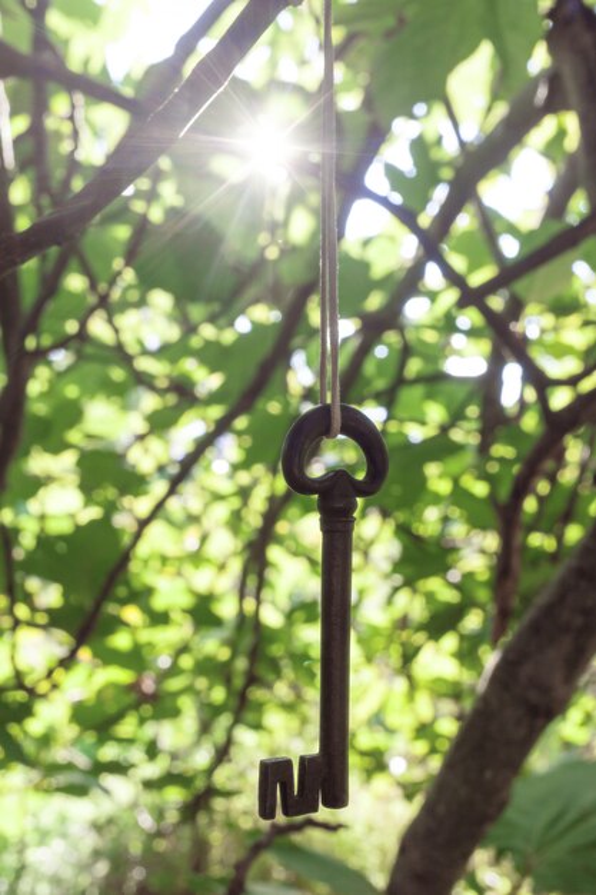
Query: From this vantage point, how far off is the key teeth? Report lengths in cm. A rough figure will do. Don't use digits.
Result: thirty-five centimetres
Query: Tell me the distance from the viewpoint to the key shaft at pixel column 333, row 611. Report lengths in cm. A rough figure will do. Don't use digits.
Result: thirty-five centimetres
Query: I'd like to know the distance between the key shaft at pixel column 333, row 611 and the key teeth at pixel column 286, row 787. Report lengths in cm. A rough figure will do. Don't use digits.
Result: five centimetres
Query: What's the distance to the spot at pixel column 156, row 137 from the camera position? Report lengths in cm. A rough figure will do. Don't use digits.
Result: thirty-two centimetres
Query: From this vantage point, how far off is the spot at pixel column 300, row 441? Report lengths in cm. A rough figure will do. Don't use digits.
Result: thirty-five centimetres
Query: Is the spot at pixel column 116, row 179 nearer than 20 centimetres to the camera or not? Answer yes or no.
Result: no
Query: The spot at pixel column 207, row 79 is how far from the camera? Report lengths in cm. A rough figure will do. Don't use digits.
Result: thirty-one centimetres
